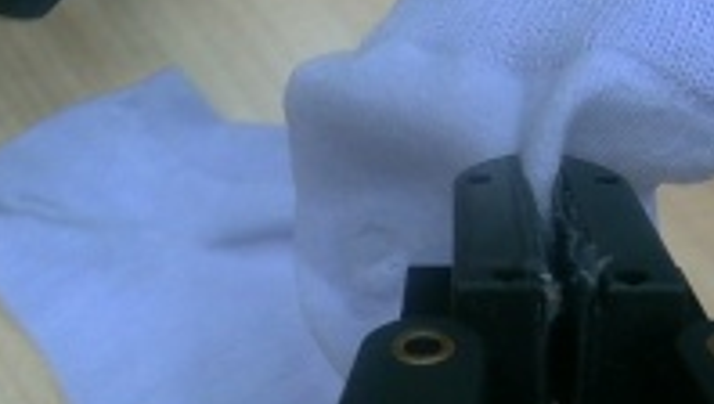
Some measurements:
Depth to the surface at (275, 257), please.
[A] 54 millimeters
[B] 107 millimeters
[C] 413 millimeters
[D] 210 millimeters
[D]

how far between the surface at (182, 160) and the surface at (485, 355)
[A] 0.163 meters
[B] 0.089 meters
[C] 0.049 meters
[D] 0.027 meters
[A]

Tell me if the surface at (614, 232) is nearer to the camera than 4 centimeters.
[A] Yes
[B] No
[B]

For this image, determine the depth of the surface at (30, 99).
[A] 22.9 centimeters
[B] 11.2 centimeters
[A]

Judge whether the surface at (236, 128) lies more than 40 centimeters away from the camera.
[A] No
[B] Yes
[A]

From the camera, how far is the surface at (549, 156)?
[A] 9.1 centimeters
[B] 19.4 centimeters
[A]

